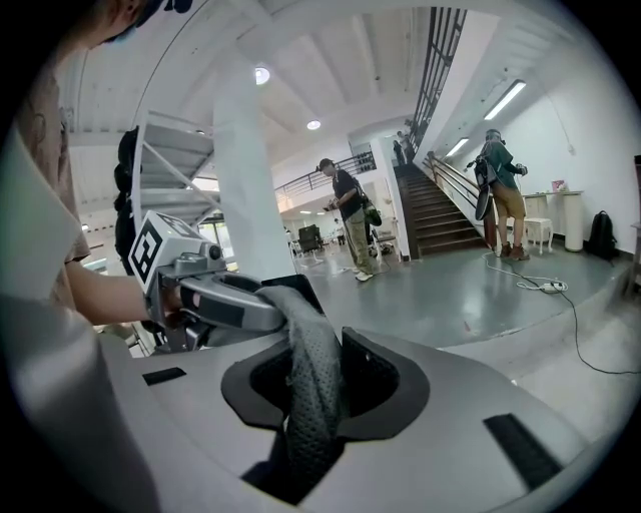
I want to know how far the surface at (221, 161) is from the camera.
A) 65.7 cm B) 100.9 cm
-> A
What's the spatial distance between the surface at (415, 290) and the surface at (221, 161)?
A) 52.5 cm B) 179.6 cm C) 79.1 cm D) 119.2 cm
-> B
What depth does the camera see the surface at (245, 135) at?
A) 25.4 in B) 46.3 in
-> A
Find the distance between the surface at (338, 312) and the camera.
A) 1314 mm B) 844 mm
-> A
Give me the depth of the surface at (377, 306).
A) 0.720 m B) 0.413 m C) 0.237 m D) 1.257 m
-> D
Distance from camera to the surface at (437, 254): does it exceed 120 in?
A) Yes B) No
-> B
